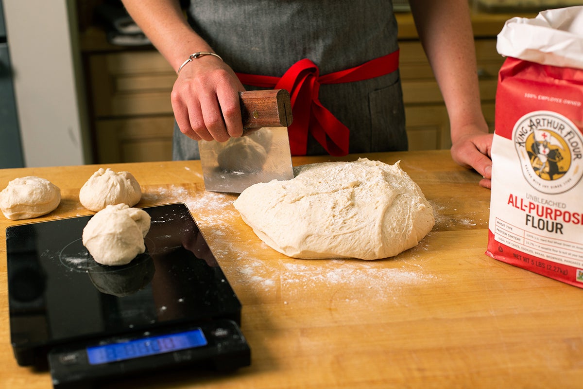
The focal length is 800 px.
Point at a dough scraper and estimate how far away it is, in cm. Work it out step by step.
Location: (251, 145)
Opposite edges: (216, 190), (289, 95)
Apparent size = sqrt((289 - 216)^2 + (190 - 95)^2) = 120 px
Physical size ≈ 17.1 cm
Depth = focal length * physical size / apparent size = 800 * 17.1 / 120 = 114.0 cm
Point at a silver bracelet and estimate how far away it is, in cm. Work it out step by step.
Location: (196, 56)
Opposite edges: (176, 72), (213, 52)
Apparent size = sqrt((213 - 176)^2 + (72 - 52)^2) = 42 px
Physical size ≈ 6.1 cm
Depth = focal length * physical size / apparent size = 800 * 6.1 / 42 = 116.2 cm
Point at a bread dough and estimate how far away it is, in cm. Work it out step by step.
Location: (338, 210)
Opposite edges: (239, 210), (431, 210)
Apparent size = 431 - 239 = 192 px
Physical size ≈ 24.6 cm
Depth = focal length * physical size / apparent size = 800 * 24.6 / 192 = 102.5 cm
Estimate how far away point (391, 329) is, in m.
0.867
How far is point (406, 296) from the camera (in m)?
0.920
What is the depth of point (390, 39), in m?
1.375
